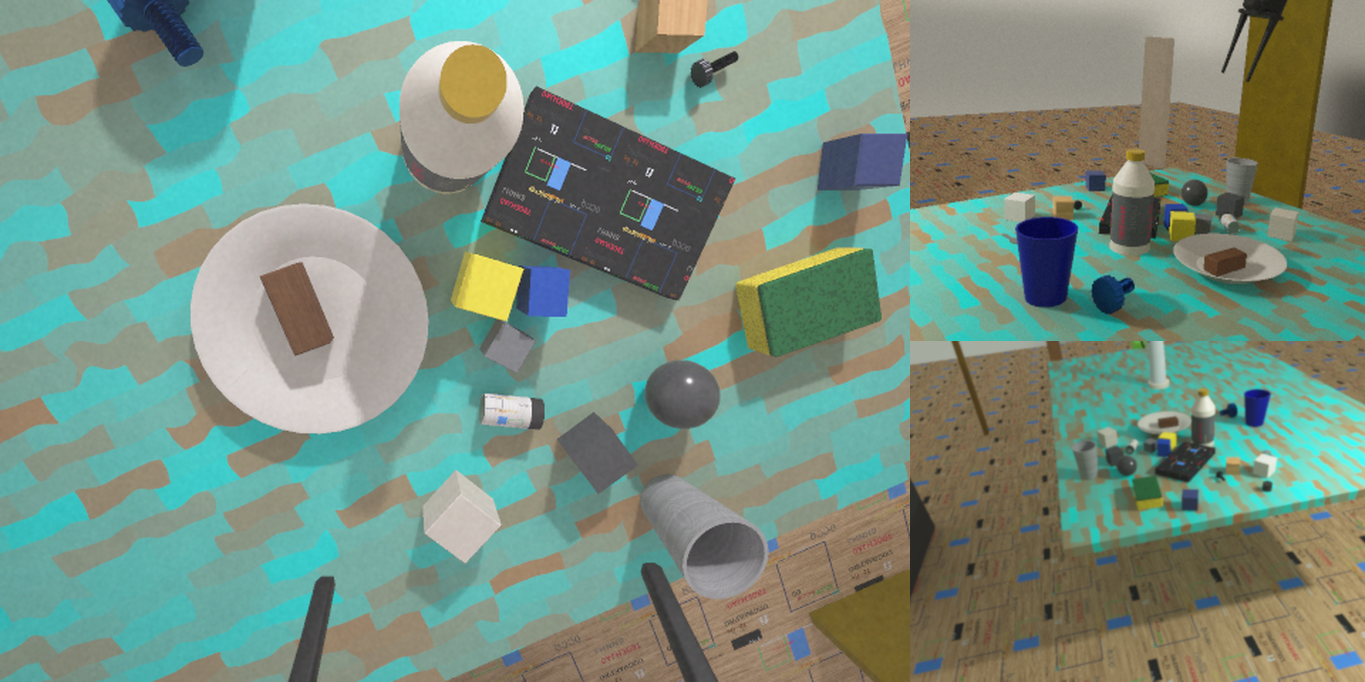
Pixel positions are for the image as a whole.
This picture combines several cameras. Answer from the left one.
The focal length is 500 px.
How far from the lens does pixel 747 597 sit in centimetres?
123.7

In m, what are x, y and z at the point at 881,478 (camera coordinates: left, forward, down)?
(-0.410, 0.480, 0.132)

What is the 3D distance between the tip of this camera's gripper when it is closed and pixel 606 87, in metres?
0.38

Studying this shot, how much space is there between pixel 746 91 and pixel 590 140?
13.9 centimetres

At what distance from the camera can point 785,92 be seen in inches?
15.73

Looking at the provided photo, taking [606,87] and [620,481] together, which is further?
[620,481]

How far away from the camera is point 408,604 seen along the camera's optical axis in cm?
46.1

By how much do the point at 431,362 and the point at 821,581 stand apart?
1.38 meters

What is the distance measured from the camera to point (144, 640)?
44.4 cm

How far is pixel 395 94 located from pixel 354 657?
0.49 metres

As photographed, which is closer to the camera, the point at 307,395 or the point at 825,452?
the point at 307,395

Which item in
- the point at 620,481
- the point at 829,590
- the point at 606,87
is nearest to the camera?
the point at 606,87

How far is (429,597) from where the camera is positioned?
1.515 ft

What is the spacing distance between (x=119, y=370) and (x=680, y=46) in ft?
1.63

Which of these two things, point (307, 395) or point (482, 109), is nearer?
point (482, 109)

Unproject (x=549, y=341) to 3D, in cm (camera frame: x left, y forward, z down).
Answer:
(-8.0, 42.3, 0.1)

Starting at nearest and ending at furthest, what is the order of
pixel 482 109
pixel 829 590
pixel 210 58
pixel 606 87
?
pixel 482 109, pixel 210 58, pixel 606 87, pixel 829 590

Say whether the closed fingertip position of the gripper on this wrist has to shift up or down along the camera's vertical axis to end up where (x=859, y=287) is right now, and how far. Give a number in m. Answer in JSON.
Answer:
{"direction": "up", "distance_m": 0.104}

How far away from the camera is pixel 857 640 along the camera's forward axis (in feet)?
3.79

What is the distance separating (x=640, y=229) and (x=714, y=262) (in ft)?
0.27

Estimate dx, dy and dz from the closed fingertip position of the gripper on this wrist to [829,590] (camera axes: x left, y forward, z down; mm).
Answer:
(-930, 1123, 564)

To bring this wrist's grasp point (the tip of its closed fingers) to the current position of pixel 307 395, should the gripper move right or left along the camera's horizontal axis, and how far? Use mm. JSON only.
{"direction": "left", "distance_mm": 128}

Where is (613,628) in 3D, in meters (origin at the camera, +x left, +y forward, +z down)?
(-0.386, 1.219, 0.701)

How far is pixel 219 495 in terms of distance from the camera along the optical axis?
1.391ft

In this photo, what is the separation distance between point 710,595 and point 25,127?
0.61 meters

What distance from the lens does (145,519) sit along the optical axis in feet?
1.39

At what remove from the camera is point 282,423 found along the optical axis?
1.292 feet
